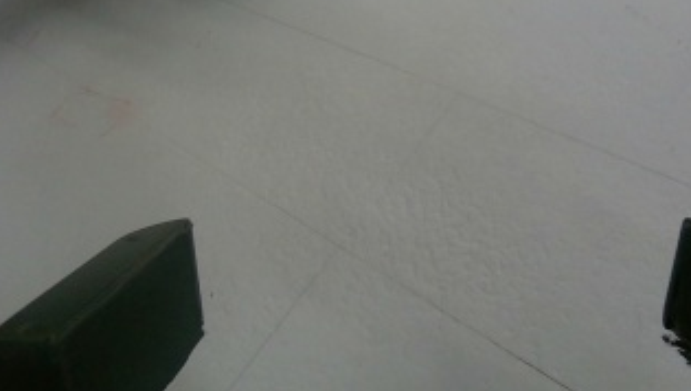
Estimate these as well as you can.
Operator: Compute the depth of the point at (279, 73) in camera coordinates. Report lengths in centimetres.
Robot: 25.6cm
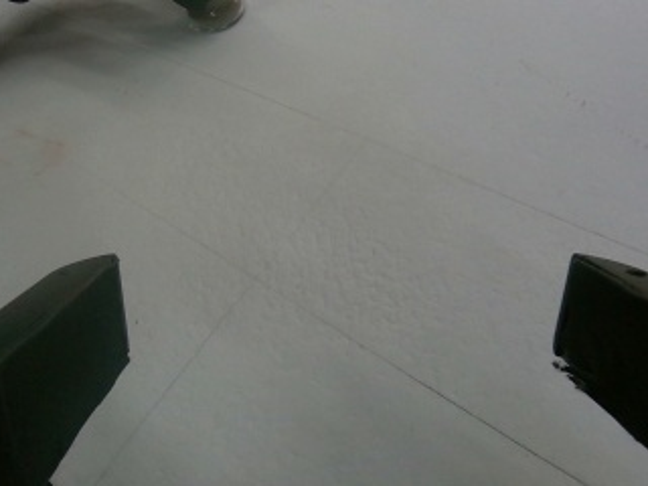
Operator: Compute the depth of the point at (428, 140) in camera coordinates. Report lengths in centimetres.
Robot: 22.5cm
